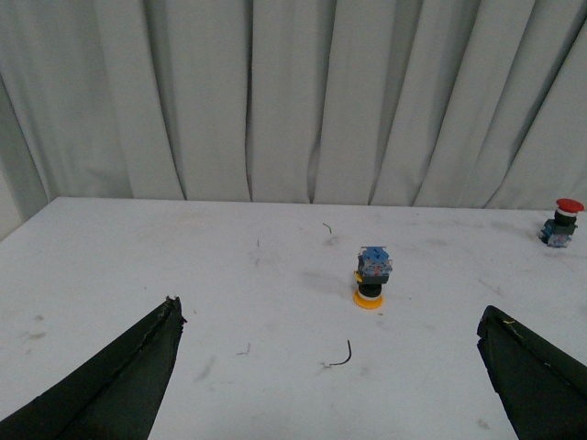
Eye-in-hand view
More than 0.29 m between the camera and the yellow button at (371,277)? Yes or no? Yes.
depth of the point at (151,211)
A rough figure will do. Close to 0.66 m.
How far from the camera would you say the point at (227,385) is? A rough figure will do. 0.36 m from the camera.
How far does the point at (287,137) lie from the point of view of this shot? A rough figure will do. About 0.61 m.
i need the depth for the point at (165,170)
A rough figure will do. Looks like 0.64 m.
